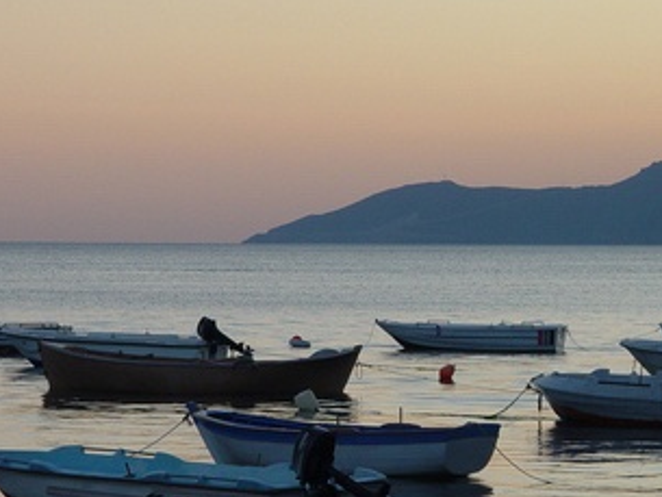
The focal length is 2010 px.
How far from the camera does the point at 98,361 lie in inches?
2418

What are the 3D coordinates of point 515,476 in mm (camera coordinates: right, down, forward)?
(3836, 4739, 41496)

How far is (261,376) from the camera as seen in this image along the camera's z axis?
59596mm

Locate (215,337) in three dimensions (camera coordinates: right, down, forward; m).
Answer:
(-3.50, 2.71, 61.23)

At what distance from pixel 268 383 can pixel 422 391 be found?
8.45m

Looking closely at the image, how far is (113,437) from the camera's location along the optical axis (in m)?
50.1

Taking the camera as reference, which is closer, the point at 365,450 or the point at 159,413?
the point at 365,450

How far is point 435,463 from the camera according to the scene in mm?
39361

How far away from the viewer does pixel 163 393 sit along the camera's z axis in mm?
60804

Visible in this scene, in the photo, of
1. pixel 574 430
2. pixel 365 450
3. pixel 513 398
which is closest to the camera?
pixel 365 450

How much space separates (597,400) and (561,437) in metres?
2.35

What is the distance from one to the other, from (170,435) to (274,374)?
9277 millimetres

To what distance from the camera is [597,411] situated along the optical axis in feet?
171

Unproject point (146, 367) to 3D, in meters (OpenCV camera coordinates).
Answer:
(-5.57, 3.61, 60.80)

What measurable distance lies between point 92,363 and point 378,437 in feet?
79.5

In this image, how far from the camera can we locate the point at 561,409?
5296 cm

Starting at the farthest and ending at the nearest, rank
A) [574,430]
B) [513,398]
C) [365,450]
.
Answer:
[513,398] > [574,430] > [365,450]

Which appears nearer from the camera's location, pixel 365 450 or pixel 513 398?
pixel 365 450

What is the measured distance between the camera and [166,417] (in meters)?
55.7

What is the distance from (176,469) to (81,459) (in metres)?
1.73

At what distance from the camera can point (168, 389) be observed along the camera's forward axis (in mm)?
60742

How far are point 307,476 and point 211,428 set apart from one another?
10105mm
